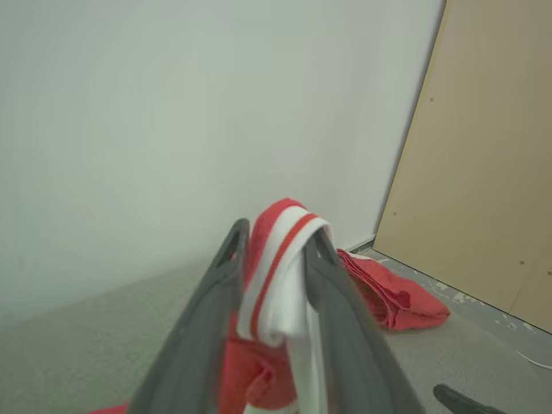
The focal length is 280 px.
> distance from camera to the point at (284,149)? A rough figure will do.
0.73m
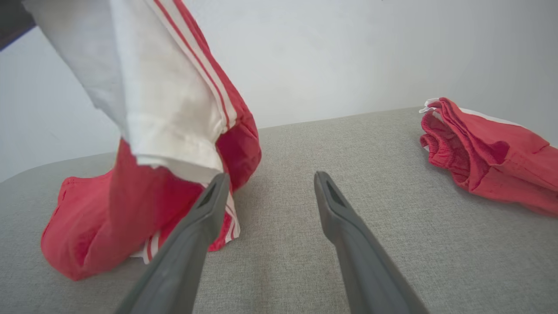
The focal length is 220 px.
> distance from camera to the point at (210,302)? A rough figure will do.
0.17m
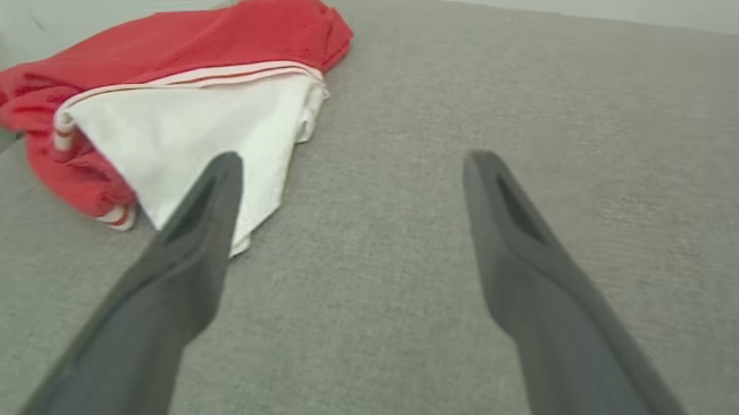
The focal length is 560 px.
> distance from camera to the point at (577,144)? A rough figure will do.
0.30m
